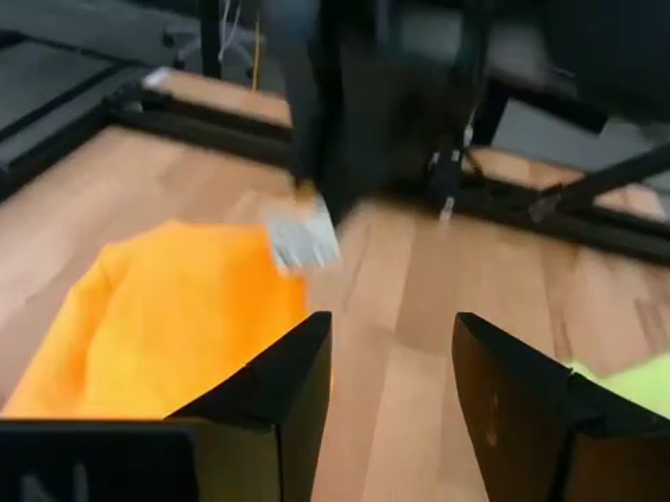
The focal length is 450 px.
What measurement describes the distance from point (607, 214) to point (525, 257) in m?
0.140

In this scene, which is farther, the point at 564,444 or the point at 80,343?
the point at 80,343

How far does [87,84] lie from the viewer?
231.5 cm

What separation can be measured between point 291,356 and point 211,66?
2267mm

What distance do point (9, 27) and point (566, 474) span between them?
347.3 cm

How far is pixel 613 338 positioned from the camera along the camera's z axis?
0.400 m

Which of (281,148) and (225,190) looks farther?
(281,148)

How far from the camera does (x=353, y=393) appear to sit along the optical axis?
0.334 meters

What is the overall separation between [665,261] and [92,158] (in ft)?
2.122

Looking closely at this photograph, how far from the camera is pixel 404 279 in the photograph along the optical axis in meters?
0.428

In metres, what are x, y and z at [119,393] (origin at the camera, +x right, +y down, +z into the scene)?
(-0.130, 0.086, 0.276)

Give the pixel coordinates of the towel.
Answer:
(172, 321)

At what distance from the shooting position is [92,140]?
531 millimetres

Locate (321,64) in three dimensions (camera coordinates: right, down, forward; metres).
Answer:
(-0.004, -0.059, 0.144)

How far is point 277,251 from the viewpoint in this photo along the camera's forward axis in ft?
0.526

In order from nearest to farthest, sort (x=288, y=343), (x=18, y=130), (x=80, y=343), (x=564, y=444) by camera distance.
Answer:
(x=564, y=444) < (x=288, y=343) < (x=80, y=343) < (x=18, y=130)

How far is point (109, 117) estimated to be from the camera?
0.556 m

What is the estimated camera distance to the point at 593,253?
1.606ft
